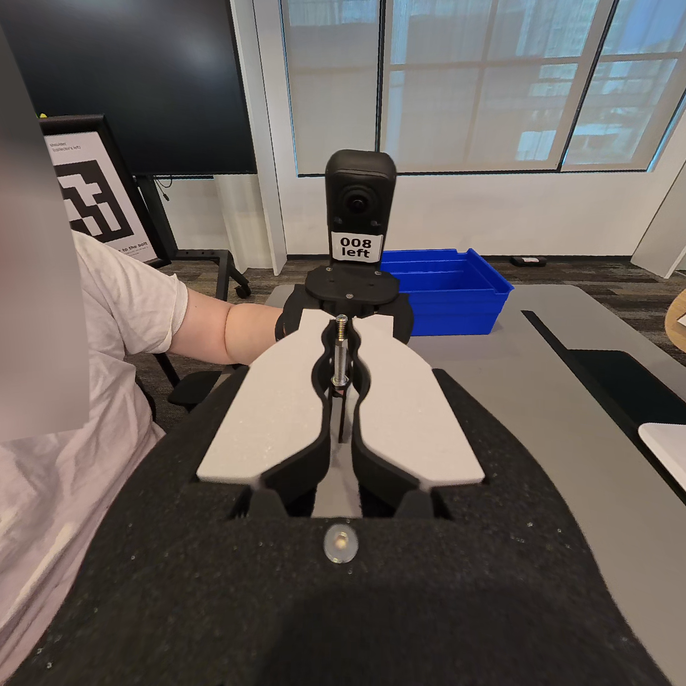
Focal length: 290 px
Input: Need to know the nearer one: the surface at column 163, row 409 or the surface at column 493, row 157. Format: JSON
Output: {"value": "surface at column 163, row 409"}
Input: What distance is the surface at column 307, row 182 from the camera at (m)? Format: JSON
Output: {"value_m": 2.60}
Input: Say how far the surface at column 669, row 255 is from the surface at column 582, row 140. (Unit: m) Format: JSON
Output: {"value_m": 1.22}
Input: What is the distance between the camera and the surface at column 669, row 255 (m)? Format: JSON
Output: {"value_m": 2.44}
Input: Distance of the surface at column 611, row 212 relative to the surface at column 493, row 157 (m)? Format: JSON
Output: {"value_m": 1.19}
